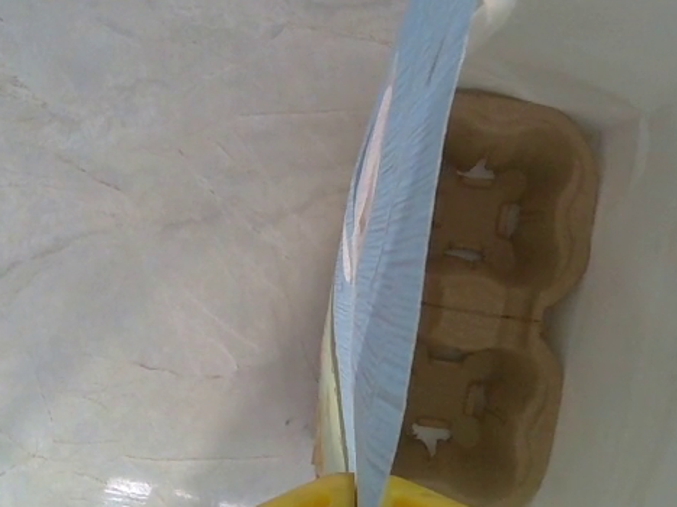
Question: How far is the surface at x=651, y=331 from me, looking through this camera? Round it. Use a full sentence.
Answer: The distance between the lens and the surface at x=651, y=331 is 9 inches.

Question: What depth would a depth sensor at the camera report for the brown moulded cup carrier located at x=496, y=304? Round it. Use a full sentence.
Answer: The brown moulded cup carrier located at x=496, y=304 has a depth from the camera of 12 inches.

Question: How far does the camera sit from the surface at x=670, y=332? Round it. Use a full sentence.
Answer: The estimated depth of the surface at x=670, y=332 from the camera is 9 inches.

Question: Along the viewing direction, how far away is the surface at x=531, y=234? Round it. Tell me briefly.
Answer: The depth of the surface at x=531, y=234 is 13 inches.

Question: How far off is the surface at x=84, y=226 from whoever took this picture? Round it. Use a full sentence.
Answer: The range from the camera to the surface at x=84, y=226 is 13 inches.

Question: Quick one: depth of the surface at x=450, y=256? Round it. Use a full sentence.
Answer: The camera sees the surface at x=450, y=256 at a depth of 13 inches.

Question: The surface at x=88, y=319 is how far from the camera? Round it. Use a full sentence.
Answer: The surface at x=88, y=319 lies at roughly 13 inches from the camera.

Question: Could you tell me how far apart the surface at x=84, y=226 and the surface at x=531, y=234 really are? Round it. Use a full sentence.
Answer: The distance from the surface at x=84, y=226 to the surface at x=531, y=234 is 10 inches.

